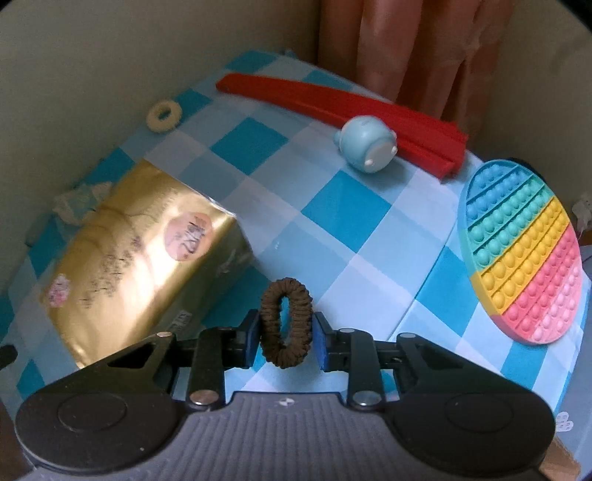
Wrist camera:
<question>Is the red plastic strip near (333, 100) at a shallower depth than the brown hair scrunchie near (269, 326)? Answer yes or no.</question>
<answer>no</answer>
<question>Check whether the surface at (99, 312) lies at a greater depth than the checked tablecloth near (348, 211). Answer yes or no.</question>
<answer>no</answer>
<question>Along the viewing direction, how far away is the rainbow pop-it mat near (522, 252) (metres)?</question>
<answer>0.183</answer>
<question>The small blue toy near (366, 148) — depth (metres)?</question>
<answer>0.190</answer>
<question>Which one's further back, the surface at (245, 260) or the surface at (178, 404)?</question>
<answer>surface at (245, 260)</answer>
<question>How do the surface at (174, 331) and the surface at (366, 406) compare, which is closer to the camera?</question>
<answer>surface at (366, 406)</answer>
